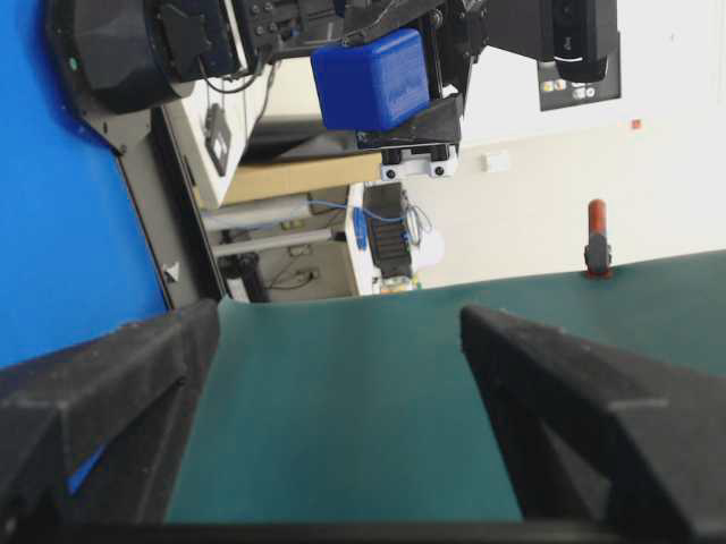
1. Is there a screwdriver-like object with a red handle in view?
Yes, an object with a red handle is visible on the right side of the photo.
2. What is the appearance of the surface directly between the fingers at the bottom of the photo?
It is a plain, dark green surface.
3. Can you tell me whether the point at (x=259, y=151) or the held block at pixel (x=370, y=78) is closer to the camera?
held block at pixel (x=370, y=78)
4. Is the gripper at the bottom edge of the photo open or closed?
It is open.
